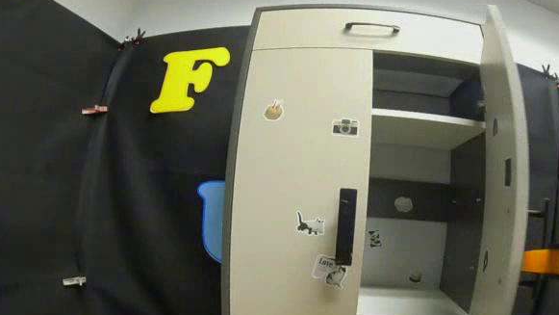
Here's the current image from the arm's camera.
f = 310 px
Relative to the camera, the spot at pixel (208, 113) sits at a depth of 43 inches.
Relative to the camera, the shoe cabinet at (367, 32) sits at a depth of 24 inches.
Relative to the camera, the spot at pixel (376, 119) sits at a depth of 25 inches.
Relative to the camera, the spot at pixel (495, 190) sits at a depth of 17 inches.
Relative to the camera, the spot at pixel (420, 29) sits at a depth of 23 inches.
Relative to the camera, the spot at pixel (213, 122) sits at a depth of 42 inches.
